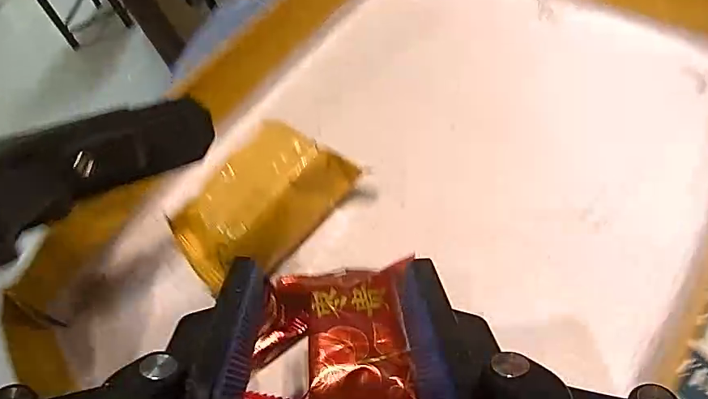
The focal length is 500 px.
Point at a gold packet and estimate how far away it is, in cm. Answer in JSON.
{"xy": [267, 199], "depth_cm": 18.8}
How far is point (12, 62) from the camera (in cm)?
249.4
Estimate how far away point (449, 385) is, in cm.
7.6
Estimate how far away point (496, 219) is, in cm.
18.4
